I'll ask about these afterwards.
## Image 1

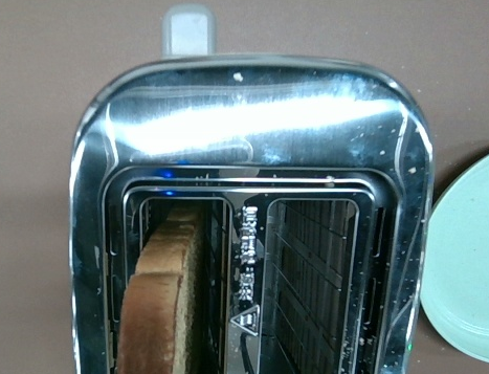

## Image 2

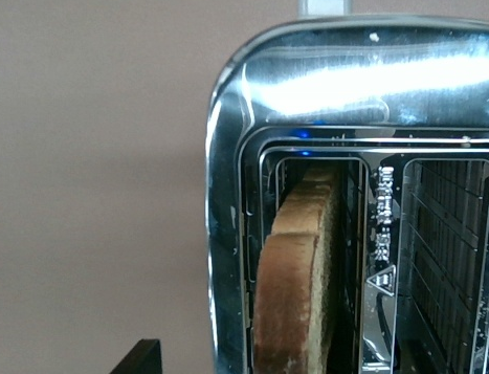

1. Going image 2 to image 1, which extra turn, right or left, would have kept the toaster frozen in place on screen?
left
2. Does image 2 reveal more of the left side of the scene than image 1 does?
yes
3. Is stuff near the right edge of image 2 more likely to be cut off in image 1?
no
